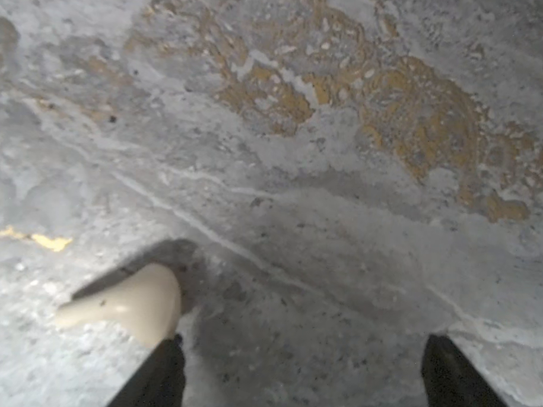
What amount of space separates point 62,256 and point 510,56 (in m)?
0.131

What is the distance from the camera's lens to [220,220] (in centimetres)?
11.0

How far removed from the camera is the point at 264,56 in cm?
10.2

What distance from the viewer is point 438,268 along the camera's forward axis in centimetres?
11.3

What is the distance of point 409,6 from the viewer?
9.9 cm

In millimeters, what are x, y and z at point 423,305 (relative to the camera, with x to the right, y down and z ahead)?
(43, 26, 115)

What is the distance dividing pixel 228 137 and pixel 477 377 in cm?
7.5

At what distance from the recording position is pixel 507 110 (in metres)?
0.105

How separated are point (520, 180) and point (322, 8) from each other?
0.072 metres

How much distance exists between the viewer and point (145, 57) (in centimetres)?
10.1

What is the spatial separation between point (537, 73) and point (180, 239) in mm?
108

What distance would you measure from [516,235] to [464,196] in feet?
0.063

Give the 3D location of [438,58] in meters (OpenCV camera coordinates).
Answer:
(0.046, -0.038, 0.102)

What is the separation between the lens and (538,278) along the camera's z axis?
114 millimetres

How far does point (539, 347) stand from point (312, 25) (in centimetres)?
10.9

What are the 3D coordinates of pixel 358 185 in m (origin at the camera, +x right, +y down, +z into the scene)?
(0.024, -0.005, 0.108)

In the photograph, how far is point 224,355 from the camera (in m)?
0.117

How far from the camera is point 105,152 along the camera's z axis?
10.6 centimetres
